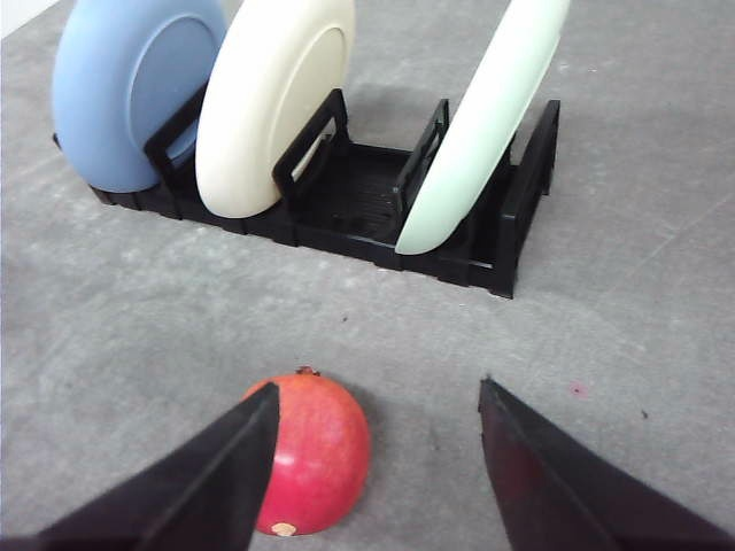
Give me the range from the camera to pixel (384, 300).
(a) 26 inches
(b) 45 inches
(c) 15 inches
c

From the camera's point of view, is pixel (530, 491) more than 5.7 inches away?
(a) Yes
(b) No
b

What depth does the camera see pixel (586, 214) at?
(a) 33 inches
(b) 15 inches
b

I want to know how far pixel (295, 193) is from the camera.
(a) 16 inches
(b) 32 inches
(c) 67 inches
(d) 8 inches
a

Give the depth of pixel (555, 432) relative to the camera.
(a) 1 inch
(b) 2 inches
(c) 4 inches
c

